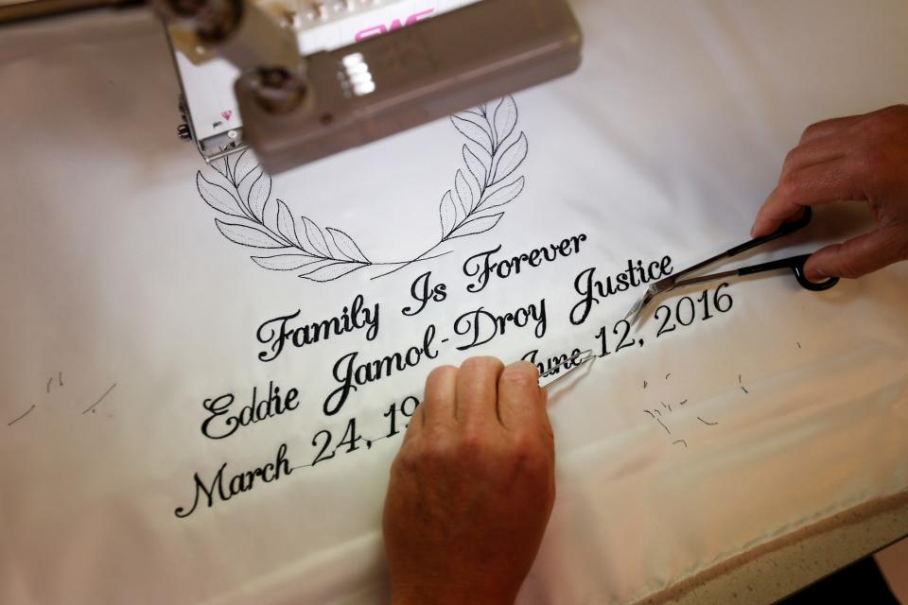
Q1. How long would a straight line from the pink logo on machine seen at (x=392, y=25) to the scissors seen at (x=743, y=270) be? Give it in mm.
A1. 252 millimeters

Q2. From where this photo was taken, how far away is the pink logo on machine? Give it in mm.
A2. 385 millimeters

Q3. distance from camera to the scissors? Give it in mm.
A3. 451 millimeters

